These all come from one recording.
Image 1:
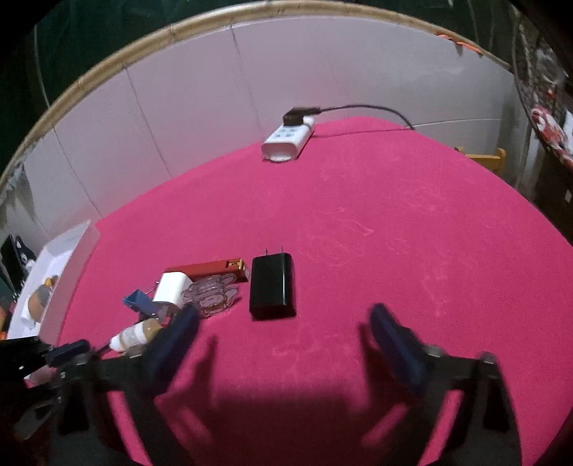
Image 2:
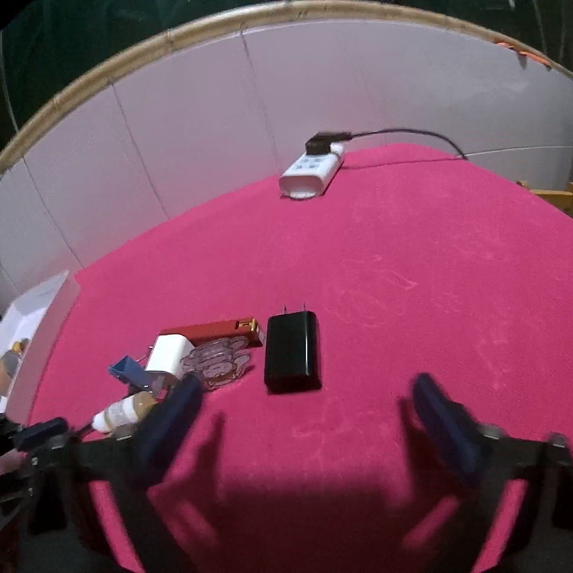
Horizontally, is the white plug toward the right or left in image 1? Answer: Left.
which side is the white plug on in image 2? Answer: Left.
